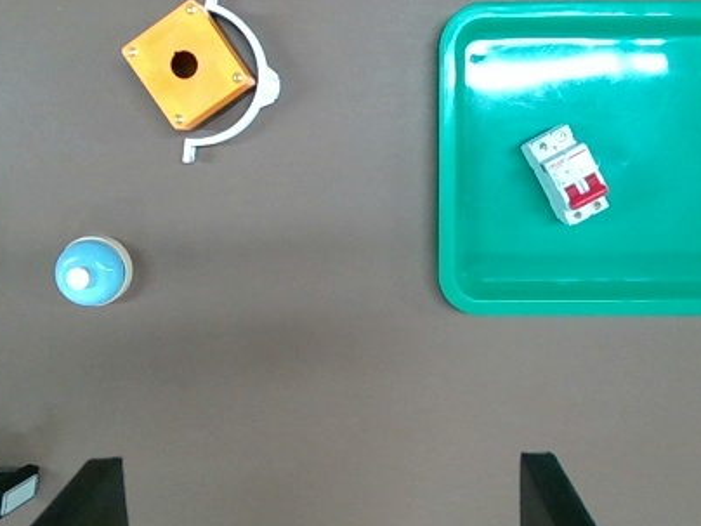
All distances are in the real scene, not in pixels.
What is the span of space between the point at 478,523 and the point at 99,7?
0.587 m

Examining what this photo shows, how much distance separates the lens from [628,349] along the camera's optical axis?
611 millimetres

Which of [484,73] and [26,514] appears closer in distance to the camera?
[484,73]

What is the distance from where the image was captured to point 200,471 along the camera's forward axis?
0.657 meters

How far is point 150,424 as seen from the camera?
65.1 cm

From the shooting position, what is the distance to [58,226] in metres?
0.619

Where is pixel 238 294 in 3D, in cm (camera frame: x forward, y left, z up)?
(62.2, 10.2, -2.8)

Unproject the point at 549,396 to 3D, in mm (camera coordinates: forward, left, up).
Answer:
(624, -184, -123)

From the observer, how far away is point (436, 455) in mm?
641

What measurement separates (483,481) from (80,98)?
1.678 ft

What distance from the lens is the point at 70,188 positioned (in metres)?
0.612

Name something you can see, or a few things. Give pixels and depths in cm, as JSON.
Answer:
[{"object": "tray", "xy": [674, 117], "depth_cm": 56.9}]

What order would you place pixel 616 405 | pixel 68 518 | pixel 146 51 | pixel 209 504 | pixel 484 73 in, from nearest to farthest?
pixel 68 518, pixel 146 51, pixel 484 73, pixel 616 405, pixel 209 504

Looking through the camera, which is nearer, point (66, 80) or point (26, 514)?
point (66, 80)

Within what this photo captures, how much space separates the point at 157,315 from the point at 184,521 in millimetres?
207

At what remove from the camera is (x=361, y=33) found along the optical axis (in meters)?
0.572

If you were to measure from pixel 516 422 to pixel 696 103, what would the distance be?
1.076 feet

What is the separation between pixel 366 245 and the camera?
607mm
